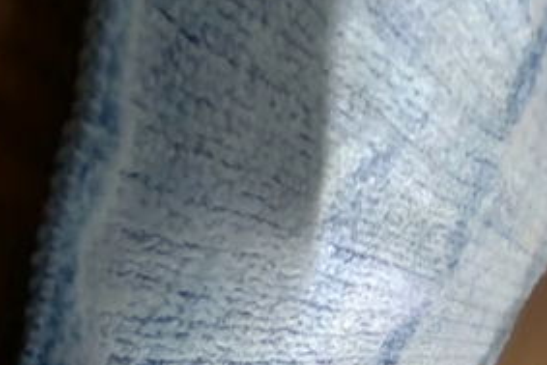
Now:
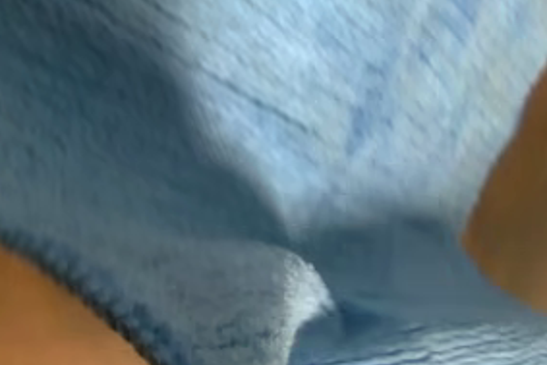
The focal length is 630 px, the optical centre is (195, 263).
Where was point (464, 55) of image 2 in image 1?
out of view
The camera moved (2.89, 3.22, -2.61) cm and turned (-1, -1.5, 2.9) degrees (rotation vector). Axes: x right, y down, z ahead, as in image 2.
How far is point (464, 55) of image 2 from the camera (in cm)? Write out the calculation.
Same point in image 1: out of view, so can't triangulate
Depth by eye ≈ 25.9 cm
